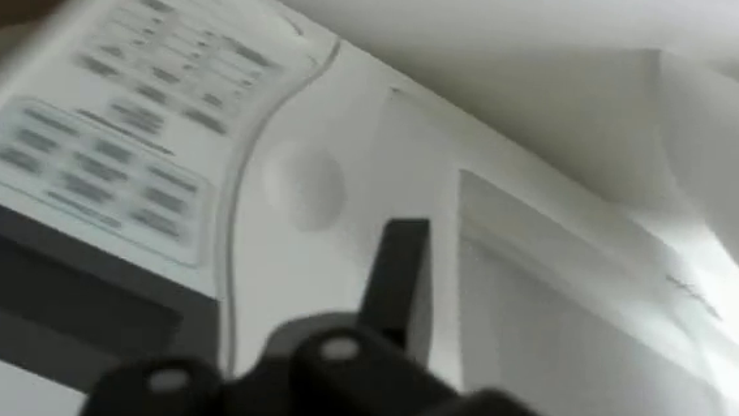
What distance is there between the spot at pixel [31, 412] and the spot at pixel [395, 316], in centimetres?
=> 11.3 cm
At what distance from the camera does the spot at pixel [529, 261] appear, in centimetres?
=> 44.4 cm
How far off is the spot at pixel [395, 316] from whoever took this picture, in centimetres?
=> 12.8 cm
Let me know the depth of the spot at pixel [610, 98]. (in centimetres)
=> 48.8 cm
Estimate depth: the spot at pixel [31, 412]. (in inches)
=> 8.3 in
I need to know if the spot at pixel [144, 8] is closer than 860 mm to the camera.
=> yes
